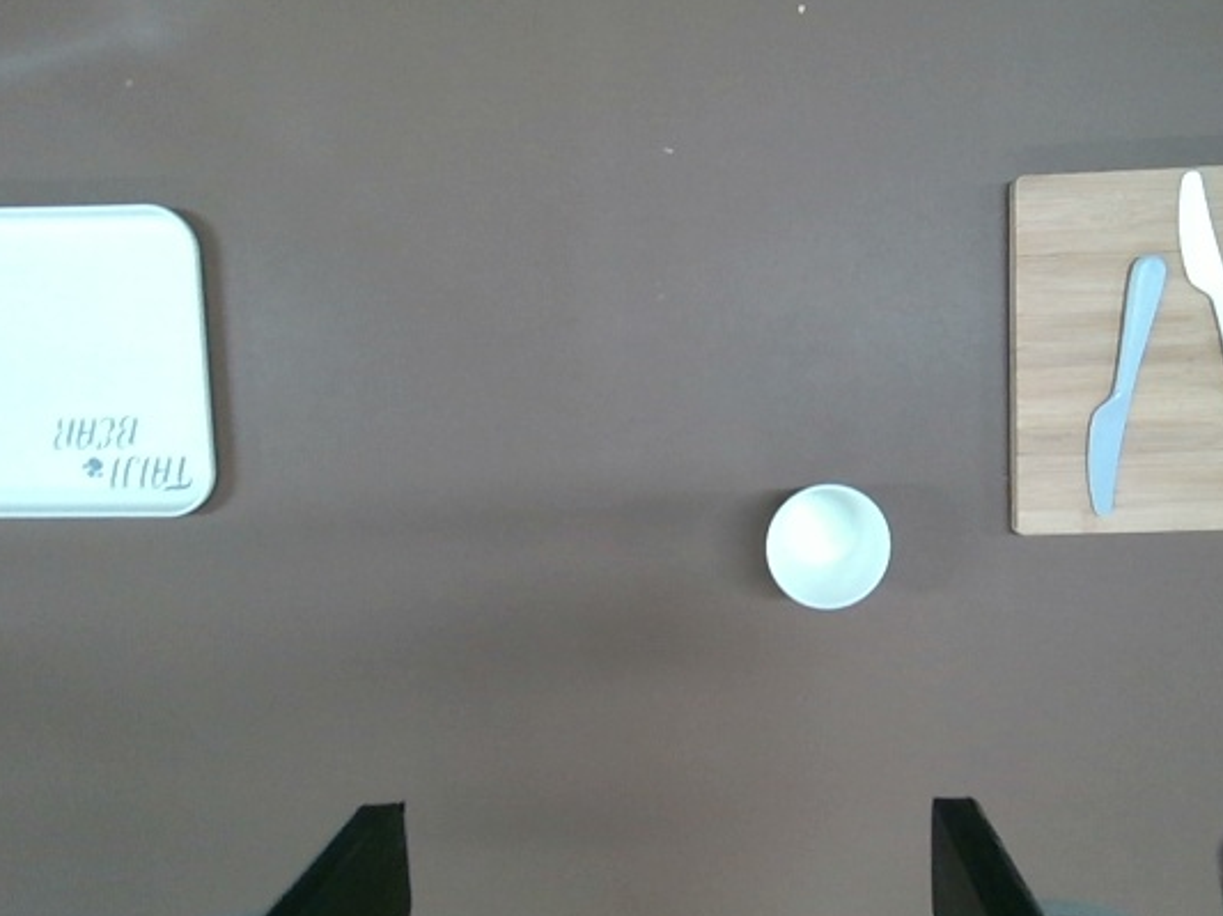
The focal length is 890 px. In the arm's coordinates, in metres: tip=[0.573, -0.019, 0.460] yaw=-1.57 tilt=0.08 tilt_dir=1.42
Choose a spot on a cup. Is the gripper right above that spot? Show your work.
Cup: pixel (827, 545)
Spot straight below the gripper: (759, 506)
Offset right in the image ≈ 0.047 m
Offset up in the image ≈ -0.024 m
Image right, in the arm's axes = (cos(yaw), sin(yaw)) = (cos(-1.57), sin(-1.57)) = (0.001, -1.000)
Image up, in the arm's axes = (-sin(yaw), cos(yaw)) = (1.000, 0.001)
Move = offset right × image right + offset up × image up = 0.047 × (0.001, -1.000) + (-0.024) × (1.000, 0.001) = (-0.024, -0.047) m
Target = tip + move = (0.573, -0.019) + (-0.024, -0.047) = (0.549, -0.066) m
Length of the move = √((-0.024)² + (-0.047)²) = 0.053 m
Lined up (within 0.02 m)? 0.053 ≥ 0.02, so no
